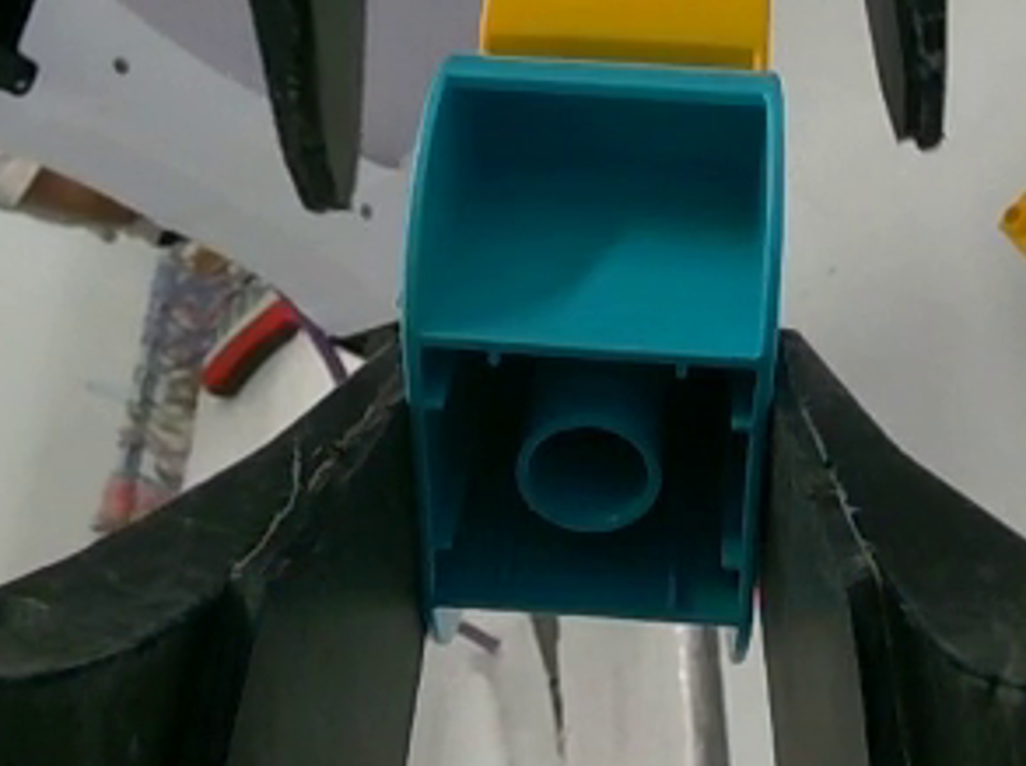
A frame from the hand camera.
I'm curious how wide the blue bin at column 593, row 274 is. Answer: 33 millimeters.
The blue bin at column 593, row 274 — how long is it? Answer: 55 millimeters.
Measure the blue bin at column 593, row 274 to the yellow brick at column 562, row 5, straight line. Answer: 36 millimeters.
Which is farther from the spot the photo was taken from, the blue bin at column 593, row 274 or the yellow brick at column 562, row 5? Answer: The yellow brick.
